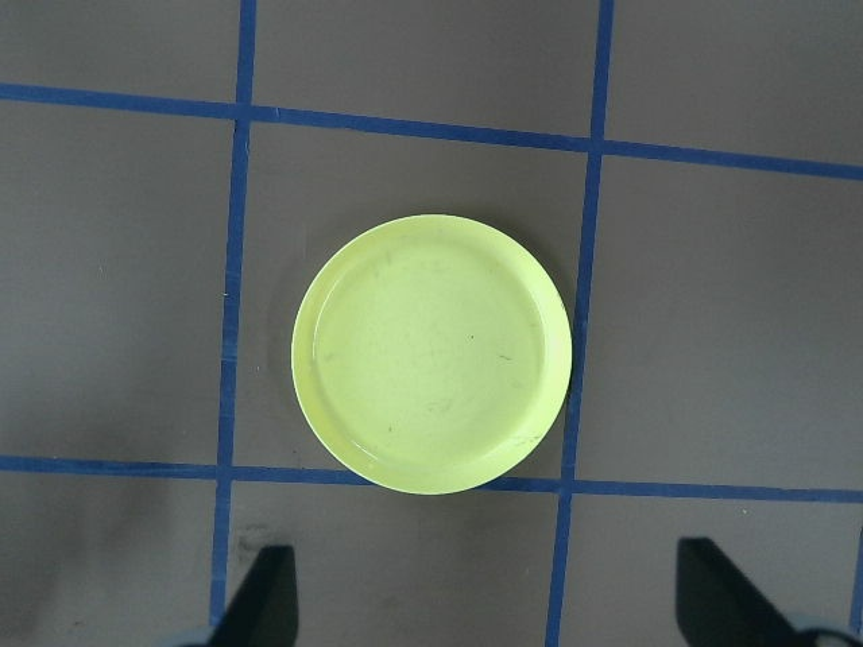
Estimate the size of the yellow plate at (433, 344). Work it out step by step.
True size ≈ 18.6 cm
Edge pixels: (332, 453), (530, 255)
Apparent size = √((530 − 332)² + (453 − 255)²) = 280 px
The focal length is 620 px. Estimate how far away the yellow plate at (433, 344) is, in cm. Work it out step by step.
Depth = focal length × true size / apparent size = 620 × 18.6 / 280 = 41.2 cm
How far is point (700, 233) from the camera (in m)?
0.44
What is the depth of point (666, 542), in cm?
45.7
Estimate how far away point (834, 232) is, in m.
0.45
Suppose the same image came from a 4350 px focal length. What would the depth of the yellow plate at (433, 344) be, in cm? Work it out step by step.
Depth = focal length × true size / apparent size = 4350 × 18.6 / 280 = 289.0 cm
